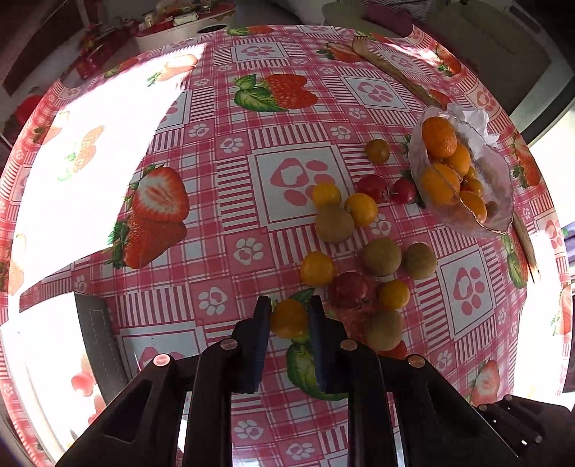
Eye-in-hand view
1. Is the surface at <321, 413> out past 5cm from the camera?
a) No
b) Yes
b
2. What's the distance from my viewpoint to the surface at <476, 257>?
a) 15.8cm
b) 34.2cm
a
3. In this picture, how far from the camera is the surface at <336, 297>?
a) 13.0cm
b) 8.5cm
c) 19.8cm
a
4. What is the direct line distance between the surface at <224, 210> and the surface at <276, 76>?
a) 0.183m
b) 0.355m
a
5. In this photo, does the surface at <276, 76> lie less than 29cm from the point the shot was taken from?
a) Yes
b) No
a
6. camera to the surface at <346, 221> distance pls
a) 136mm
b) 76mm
a
